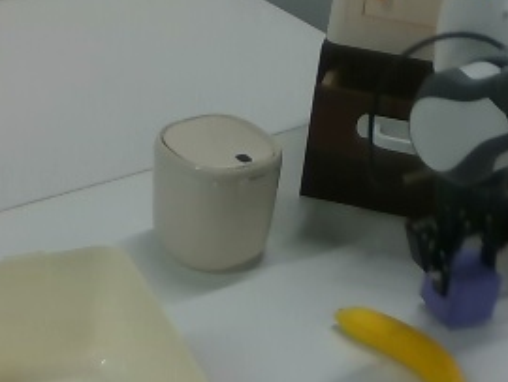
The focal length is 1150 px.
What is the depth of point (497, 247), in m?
1.224
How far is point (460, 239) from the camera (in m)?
1.188
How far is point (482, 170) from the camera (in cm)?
96.7
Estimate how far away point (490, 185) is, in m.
1.133
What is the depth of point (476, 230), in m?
1.199
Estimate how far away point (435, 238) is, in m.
1.216
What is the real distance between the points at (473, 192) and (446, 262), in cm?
10.0
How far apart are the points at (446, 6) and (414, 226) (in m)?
0.240
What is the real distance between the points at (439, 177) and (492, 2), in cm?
20.6
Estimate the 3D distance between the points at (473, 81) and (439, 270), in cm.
32.3
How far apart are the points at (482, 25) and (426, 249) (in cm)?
25.7
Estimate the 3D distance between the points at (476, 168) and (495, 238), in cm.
26.5
